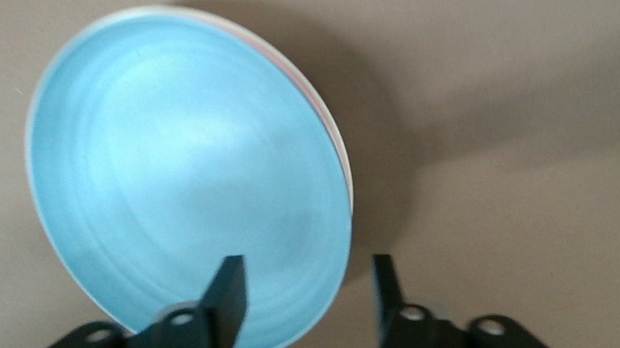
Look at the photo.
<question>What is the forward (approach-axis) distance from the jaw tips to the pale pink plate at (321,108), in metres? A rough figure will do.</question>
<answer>0.05m</answer>
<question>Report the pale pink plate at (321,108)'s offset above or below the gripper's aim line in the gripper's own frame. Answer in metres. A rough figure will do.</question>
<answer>up 0.06m</answer>
